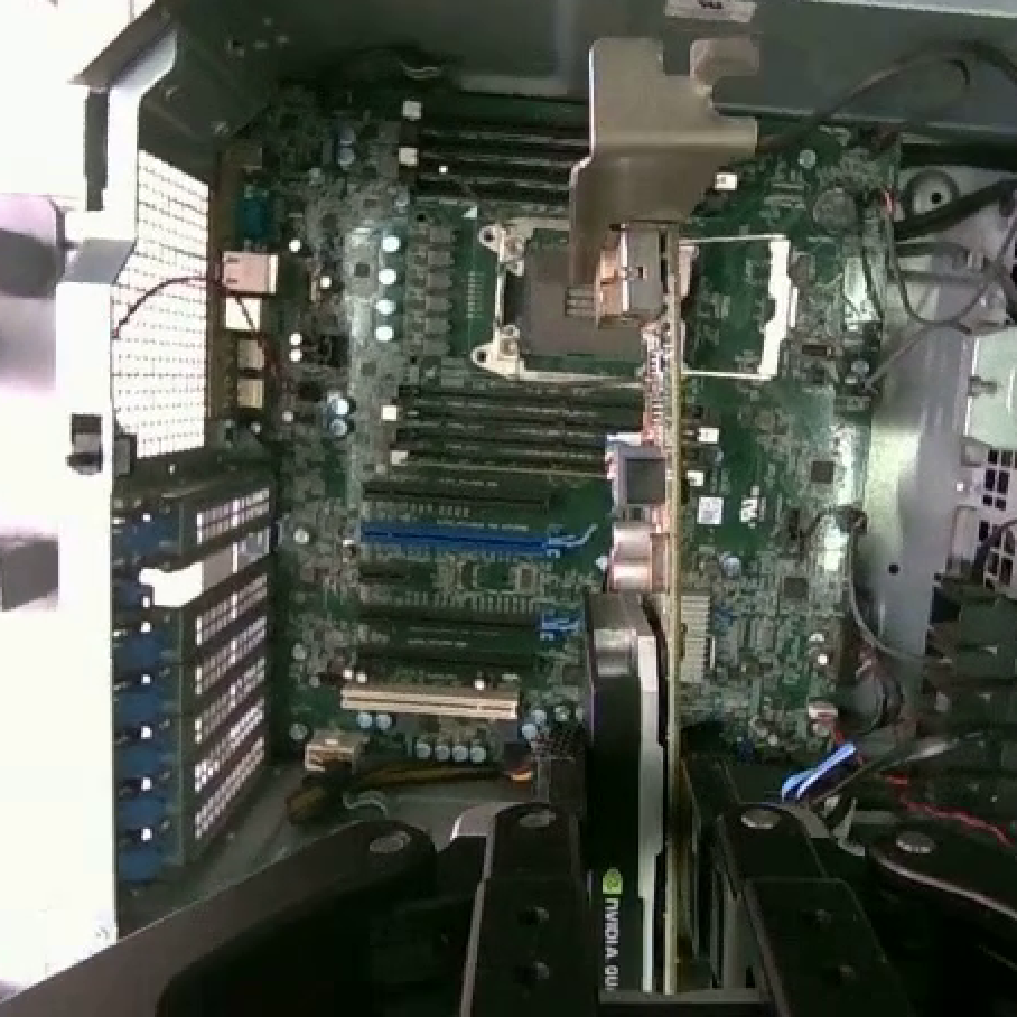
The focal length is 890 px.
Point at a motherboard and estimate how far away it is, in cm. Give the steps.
Location: (442, 402)
Opposite edges: (519, 744), (570, 103)
Size in the image = sqrt((570 - 519)^2 + (744 - 103)^2) = 643 px
Real size ≈ 31.0 cm
Depth = focal length * real size / size in the image = 890 * 31.0 / 643 = 42.9 cm
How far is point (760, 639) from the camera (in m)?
0.443
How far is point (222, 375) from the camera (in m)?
0.399
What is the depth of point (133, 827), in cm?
32.3
